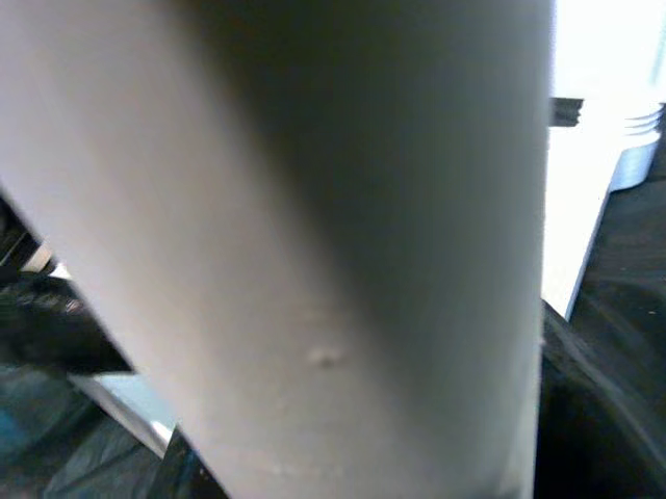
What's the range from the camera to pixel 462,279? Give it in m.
0.049
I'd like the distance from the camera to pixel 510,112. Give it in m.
0.048
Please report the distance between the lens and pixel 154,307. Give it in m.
0.053
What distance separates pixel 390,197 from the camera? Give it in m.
0.044
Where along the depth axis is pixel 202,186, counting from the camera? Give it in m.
0.045
